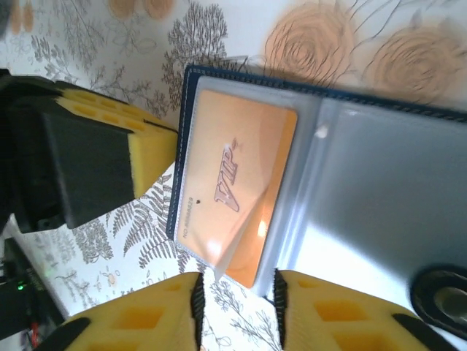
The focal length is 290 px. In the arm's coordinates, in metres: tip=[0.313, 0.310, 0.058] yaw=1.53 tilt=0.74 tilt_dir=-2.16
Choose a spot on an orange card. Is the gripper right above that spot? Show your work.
Orange card: at (236, 183)
Spot straight below the gripper: (300, 246)
Gap right in the image ≈ -0.026 m
Gap up in the image ≈ 0.028 m
Image right, in the arm's axes = (cos(yaw), sin(yaw)) = (cos(1.53), sin(1.53)) = (0.041, 0.999)
Image up, in the arm's axes = (-sin(yaw), cos(yaw)) = (-0.999, 0.041)
Move = gap right × image right + gap up × image up = -0.026 × (0.041, 0.999) + 0.028 × (-0.999, 0.041) = (-0.029, -0.025) m
Goal = tip + move = (0.313, 0.310) + (-0.029, -0.025) = (0.284, 0.285) m
Length of the move = √((-0.029)² + (-0.025)²) = 0.038 m
Lined up (within 0.02 m)? 0.038 ≥ 0.02, so no
